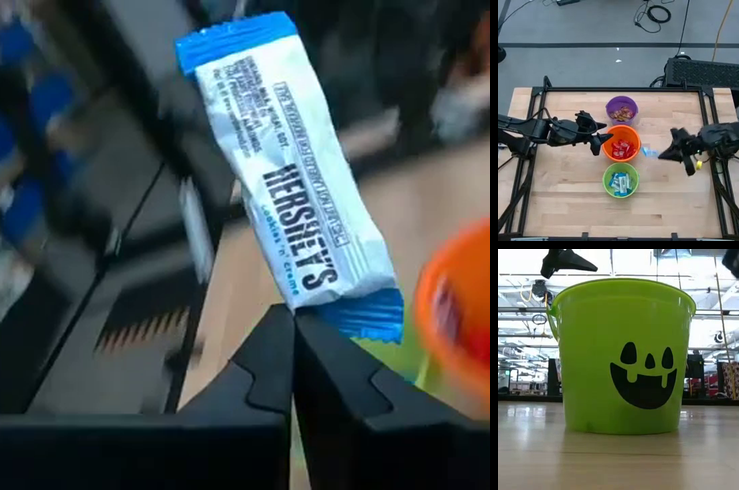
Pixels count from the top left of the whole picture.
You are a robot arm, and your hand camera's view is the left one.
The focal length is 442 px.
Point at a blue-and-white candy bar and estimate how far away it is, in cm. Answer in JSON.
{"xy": [285, 177], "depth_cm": 11.0}
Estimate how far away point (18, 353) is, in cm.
218.9
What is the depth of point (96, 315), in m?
2.48
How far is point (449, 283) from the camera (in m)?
0.32
